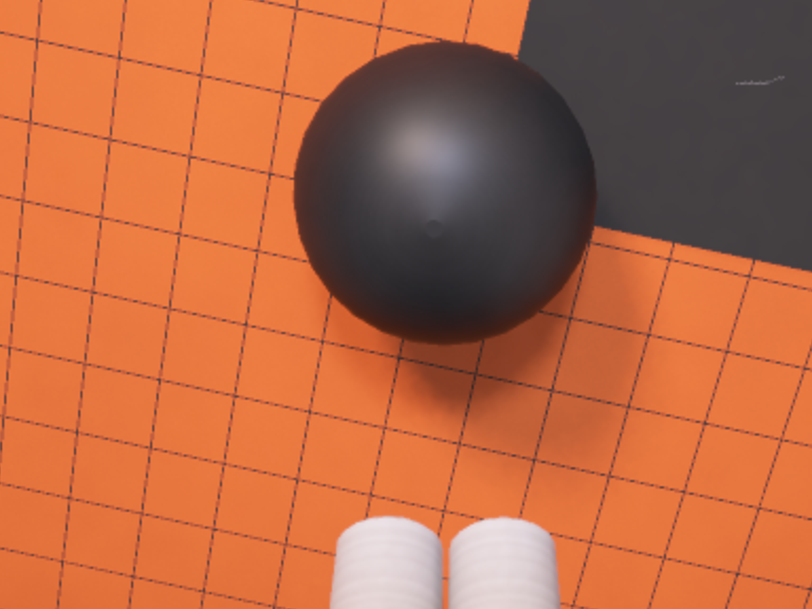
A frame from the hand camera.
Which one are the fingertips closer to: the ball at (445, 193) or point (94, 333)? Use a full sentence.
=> From the fingertips, the nearer of the ball at (445, 193) and point (94, 333) is the ball at (445, 193).
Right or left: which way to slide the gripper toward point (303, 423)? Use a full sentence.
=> The side of the gripper that point (303, 423) is on is the left.
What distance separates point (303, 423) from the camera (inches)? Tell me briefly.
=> The camera sees point (303, 423) at a depth of 8.8 inches.
